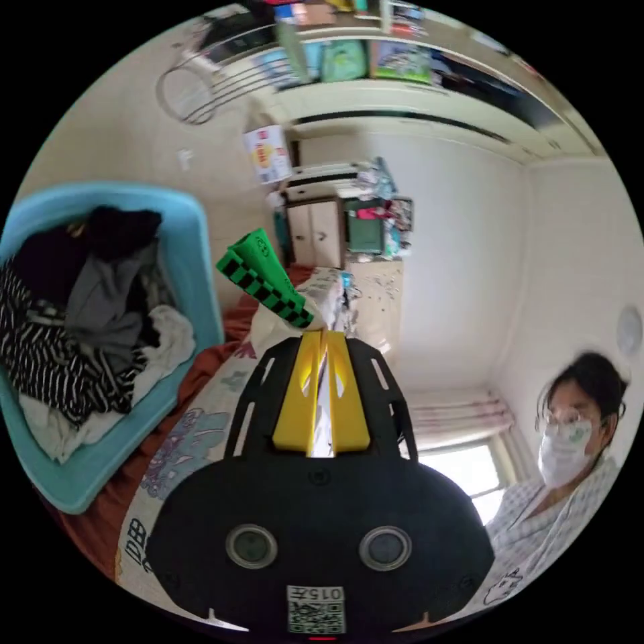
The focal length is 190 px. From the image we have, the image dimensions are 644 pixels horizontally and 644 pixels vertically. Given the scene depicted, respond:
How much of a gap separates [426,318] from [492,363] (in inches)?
64.74

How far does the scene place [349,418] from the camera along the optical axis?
0.229 ft

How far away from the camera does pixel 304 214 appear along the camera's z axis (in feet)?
4.46

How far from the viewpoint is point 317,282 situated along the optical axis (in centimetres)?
126.7

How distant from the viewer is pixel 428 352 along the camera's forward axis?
2537 millimetres

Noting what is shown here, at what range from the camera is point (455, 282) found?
6.661ft

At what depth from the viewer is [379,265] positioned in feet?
6.59

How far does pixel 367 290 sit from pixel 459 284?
1253mm

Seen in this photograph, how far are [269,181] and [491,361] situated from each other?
379.7 cm

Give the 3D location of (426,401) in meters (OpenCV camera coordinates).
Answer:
(1.590, 1.138, 2.594)

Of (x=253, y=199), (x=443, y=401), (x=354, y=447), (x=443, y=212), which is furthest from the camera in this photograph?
(x=443, y=401)

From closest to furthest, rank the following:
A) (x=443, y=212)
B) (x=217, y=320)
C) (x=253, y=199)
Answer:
(x=217, y=320) → (x=253, y=199) → (x=443, y=212)

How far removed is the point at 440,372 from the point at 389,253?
6.909 feet

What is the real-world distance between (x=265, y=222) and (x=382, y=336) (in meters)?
1.92

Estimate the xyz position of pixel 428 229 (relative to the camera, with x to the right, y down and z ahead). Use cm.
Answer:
(121.9, -116.7, 184.2)

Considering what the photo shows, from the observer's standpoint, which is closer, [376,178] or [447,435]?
[376,178]

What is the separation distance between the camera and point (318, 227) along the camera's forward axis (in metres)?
1.39

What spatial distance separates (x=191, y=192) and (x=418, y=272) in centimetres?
229.1

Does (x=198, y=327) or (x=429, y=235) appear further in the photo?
(x=429, y=235)

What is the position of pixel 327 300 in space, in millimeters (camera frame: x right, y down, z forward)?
(10, -162, 1076)

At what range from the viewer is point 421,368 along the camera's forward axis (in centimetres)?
268.0

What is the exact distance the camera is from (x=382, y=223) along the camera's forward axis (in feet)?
5.04

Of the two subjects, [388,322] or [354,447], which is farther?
[388,322]
